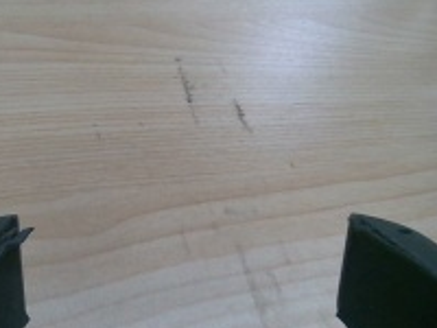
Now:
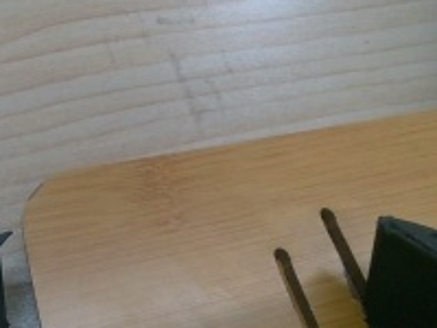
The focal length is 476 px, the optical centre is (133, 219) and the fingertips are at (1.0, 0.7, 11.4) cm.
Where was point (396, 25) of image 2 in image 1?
[431, 213]
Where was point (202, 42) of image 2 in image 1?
[263, 233]
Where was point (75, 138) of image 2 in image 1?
out of view
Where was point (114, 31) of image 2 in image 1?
[189, 221]
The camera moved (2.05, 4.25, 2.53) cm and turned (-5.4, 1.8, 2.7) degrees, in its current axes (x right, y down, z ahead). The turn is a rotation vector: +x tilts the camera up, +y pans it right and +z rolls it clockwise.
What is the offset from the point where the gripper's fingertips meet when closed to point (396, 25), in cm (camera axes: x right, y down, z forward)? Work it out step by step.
Same point in image 1: (431, 213)
Lens distortion: small
Without the rotation = (431, 213) rotated by (5.4, -1.8, -2.7) degrees = (411, 155)
Disparity in y = 155 - 25 = 130 px
Pixels from centre = 155 - 219 = -64 px
Depth = (focal length * move down - pixels from centre * move ahead) / disparity = (476 * 4.25 - (-64) * 2.53) / 130 = (2023 - (-161.92)) / 130 = 2184.92 / 130 = 16.8 cm
Right of the camera = (x - centre x) * depth / focal length = (396 - 133) * 16.8 / 476 = 9.3 cm
Down from the camera = (y - centre y) * depth / focal length = (25 - 219) * 16.8 / 476 = -6.8 cm
Offset = (right, down, depth) - fingertips = (9.3, -6.8, 16.8) - (1.0, 0.7, 11.4) = (8.3, -7.5, 5.4) cm
Between the fingers? no
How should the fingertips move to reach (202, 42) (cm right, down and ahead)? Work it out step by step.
Same point in image 1: (263, 233)
Lens distortion: small
Without the rotation = (263, 233) rotated by (5.4, -1.8, -2.7) degrees = (247, 182)
Disparity in y = 182 - 42 = 140 px
Pixels from centre = 182 - 219 = -37 px
Depth = (focal length * move down - pixels from centre * move ahead) / disparity = (476 * 4.25 - (-37) * 2.53) / 140 = (2023 - (-93.61)) / 140 = 2116.61 / 140 = 15.1 cm
Right of the camera = (x - centre x) * depth / focal length = (202 - 133) * 15.1 / 476 = 2.2 cm
Down from the camera = (y - centre y) * depth / focal length = (42 - 219) * 15.1 / 476 = -5.6 cm
Offset = (right, down, depth) - fingertips = (2.2, -5.6, 15.1) - (1.0, 0.7, 11.4) = (1.2, -6.3, 3.7) cm
Between the fingers? no
